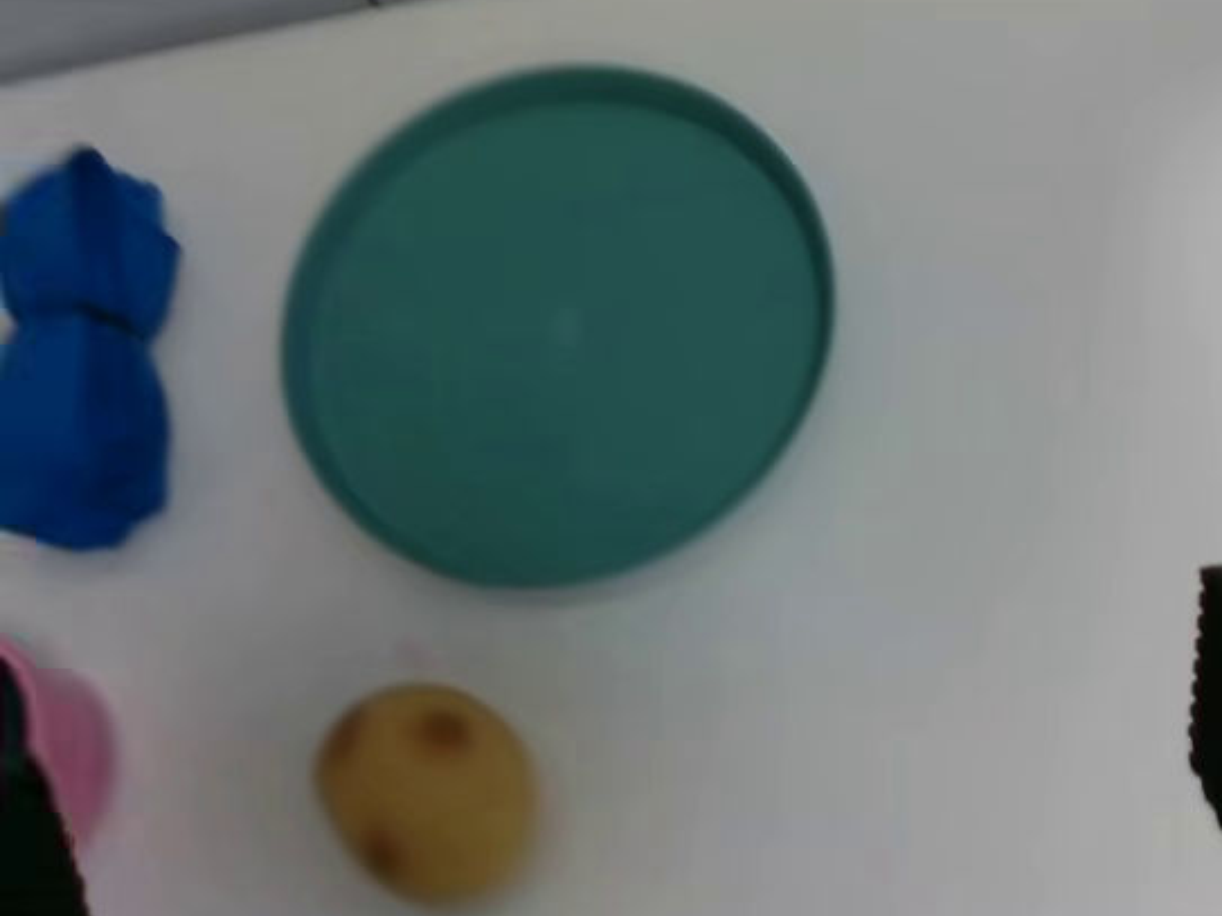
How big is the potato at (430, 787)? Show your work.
Actual size ≈ 7.5 cm
Opposite edges: (370, 697), (498, 889)
Size in the image = √((498 − 370)² + (889 − 697)²) = 231 px
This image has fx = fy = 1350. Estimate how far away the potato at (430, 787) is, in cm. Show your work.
Distance = focal length × actual size ÷ size in the image = 1350 × 7.5 ÷ 231 = 43.8 cm
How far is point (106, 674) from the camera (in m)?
0.519
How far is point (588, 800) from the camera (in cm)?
45.6
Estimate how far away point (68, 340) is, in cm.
53.6
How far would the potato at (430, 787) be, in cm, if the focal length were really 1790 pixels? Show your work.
Distance = focal length × actual size ÷ size in the image = 1790 × 7.5 ÷ 231 = 58.1 cm
